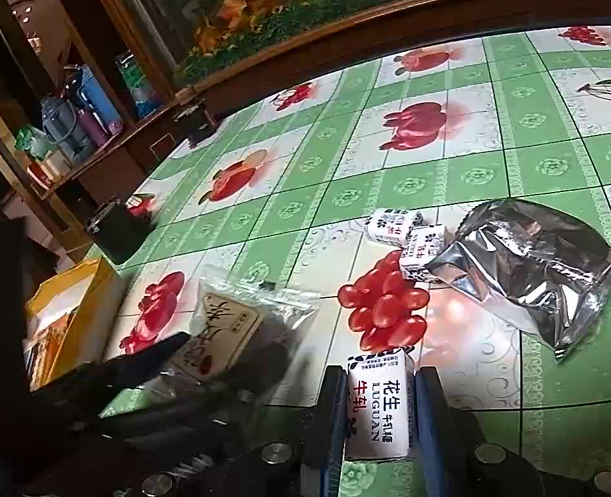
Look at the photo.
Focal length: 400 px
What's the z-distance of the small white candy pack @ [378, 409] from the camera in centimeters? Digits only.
10.5

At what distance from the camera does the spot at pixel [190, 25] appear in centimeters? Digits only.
126.7

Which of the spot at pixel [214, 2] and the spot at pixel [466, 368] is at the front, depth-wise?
spot at pixel [466, 368]

